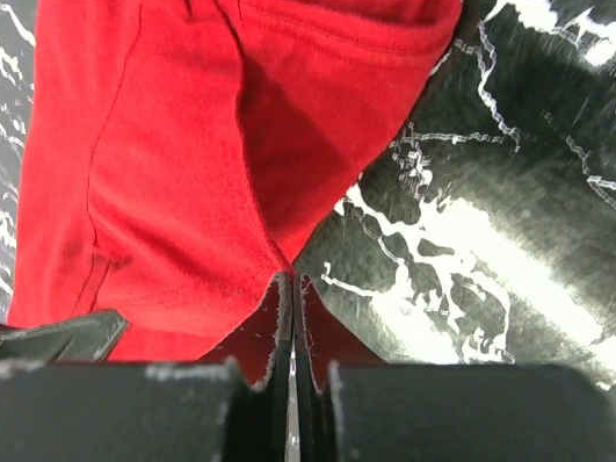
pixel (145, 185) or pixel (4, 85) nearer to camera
I'd say pixel (145, 185).
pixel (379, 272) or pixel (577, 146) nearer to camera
I'd say pixel (577, 146).
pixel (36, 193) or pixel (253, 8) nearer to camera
I'd say pixel (253, 8).
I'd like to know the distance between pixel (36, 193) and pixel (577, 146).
That's roughly 39.6 cm.
